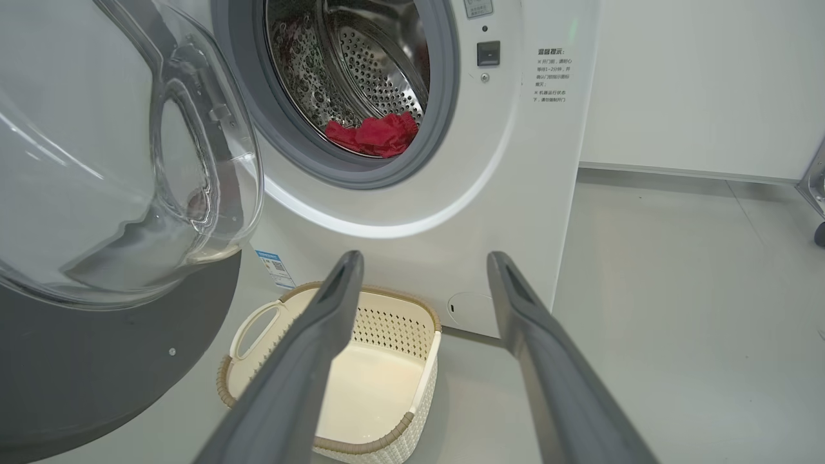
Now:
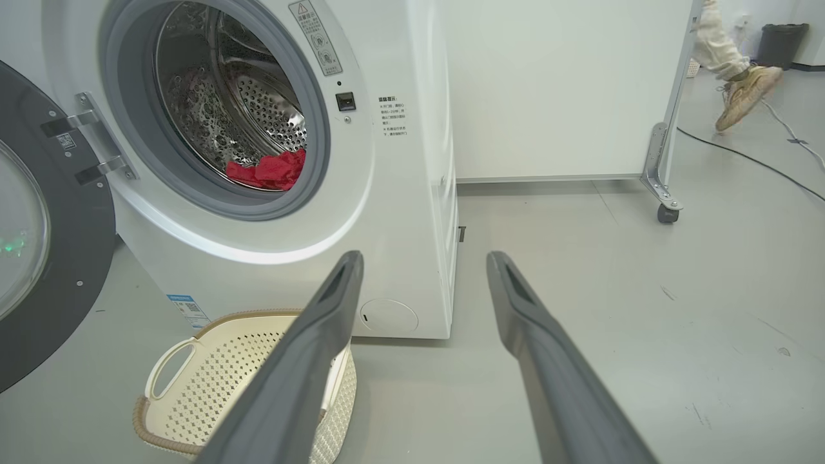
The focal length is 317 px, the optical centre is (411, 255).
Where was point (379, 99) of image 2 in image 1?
[539, 51]
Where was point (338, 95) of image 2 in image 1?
[479, 45]
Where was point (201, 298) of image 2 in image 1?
[286, 259]
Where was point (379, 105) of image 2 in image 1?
[537, 59]
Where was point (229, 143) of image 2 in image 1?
[326, 101]
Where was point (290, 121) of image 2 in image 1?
[388, 80]
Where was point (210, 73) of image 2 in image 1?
[314, 23]
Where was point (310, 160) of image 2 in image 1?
[428, 125]
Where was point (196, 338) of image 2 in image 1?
[281, 301]
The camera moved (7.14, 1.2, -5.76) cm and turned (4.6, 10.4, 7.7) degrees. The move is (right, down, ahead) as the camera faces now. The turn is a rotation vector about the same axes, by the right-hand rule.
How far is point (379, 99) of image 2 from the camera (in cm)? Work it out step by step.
Same point in image 1: (539, 51)
Lens distortion: small
With the camera's turn undone = (539, 51) rotated by (-4.6, -10.4, -7.7) degrees = (448, 83)
Shift in x = 448 - 379 = 69 px
Pixels from centre = 448 - 411 = 37 px
Depth = (focal length × move right - pixels from centre × move ahead) / shift = (317 × 7.14 - 37 × (-5.76)) / 69 = (2263.38 - (-213.12)) / 69 = 2476.5 / 69 = 35.9 cm
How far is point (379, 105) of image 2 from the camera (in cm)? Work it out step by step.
Same point in image 1: (537, 59)
Lens distortion: small
With the camera's turn undone = (537, 59) rotated by (-4.6, -10.4, -7.7) degrees = (448, 90)
Shift in x = 448 - 379 = 69 px
Pixels from centre = 448 - 411 = 37 px
Depth = (focal length × move right - pixels from centre × move ahead) / shift = (317 × 7.14 - 37 × (-5.76)) / 69 = (2263.38 - (-213.12)) / 69 = 2476.5 / 69 = 35.9 cm
